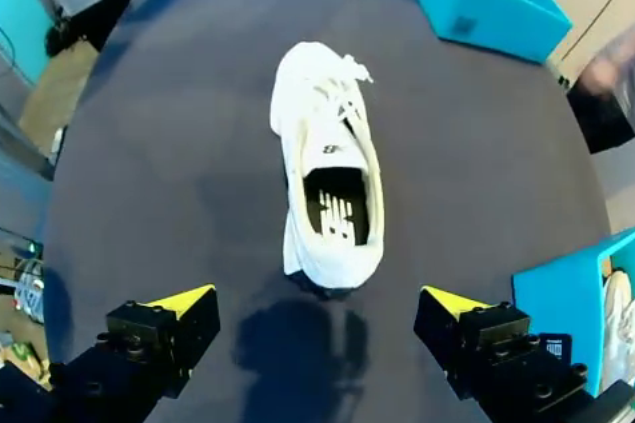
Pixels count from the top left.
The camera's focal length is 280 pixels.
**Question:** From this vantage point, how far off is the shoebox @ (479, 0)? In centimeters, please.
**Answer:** 32.6

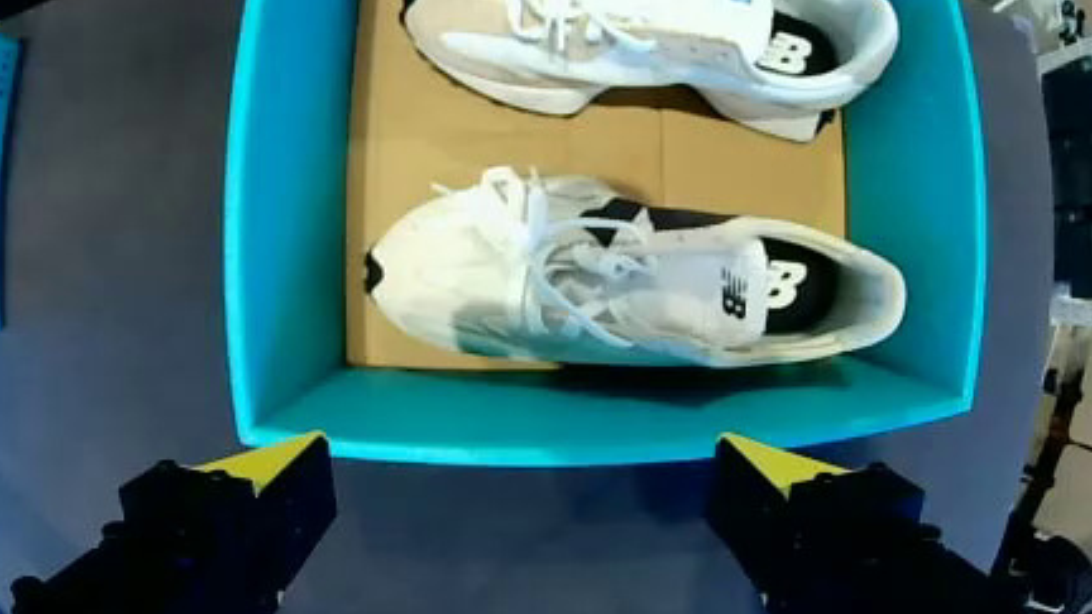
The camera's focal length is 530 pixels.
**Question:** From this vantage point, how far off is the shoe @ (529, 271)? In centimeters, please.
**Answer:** 25.3

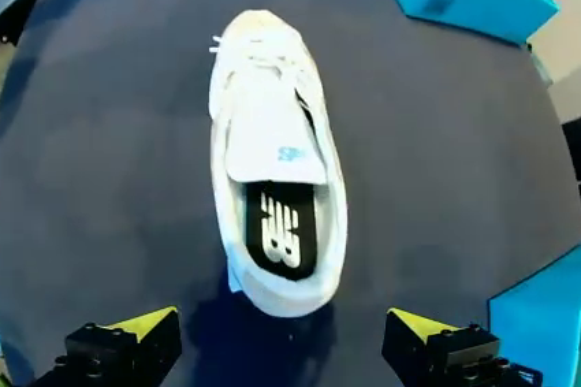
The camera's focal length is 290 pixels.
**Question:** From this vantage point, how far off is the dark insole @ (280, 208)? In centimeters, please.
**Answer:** 23.0

